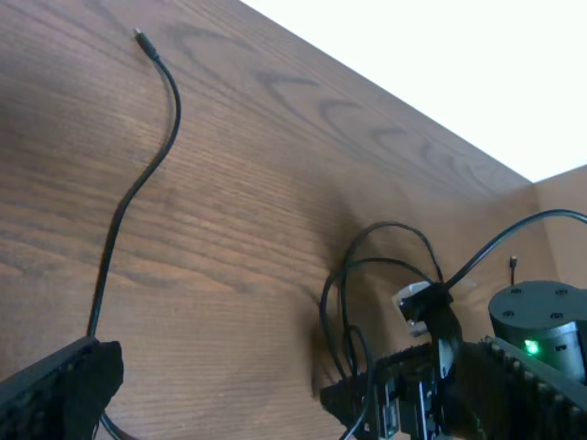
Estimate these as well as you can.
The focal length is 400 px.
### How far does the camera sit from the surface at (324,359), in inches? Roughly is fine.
Its depth is about 16 inches.

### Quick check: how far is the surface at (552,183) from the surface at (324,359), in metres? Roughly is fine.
Just about 0.92 metres.

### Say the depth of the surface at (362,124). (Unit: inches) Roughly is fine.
The camera is 23 inches from the surface at (362,124).

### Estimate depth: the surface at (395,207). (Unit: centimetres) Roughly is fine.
Around 57 centimetres.

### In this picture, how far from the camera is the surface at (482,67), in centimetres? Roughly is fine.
62 centimetres from the camera.

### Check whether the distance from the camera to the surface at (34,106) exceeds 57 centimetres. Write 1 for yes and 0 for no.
0

